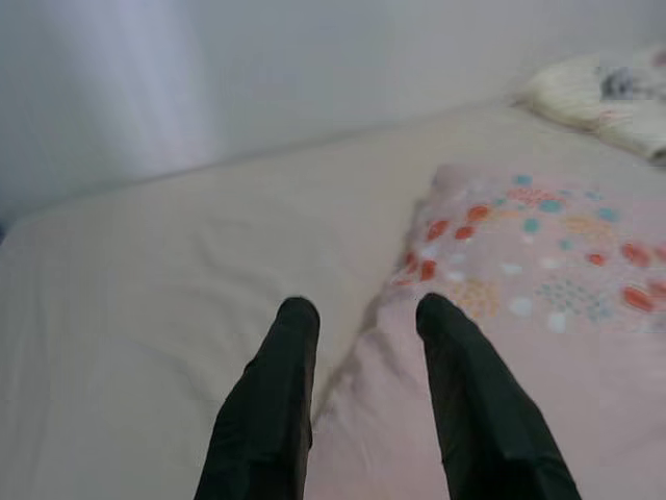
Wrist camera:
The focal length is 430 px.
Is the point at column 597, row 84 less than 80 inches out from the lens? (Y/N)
Y
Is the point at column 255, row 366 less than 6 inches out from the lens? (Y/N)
Y
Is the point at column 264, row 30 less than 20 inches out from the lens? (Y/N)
N
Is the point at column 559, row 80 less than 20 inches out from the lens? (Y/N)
N
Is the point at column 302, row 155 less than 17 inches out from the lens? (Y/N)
N
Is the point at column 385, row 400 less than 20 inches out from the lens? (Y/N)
Y
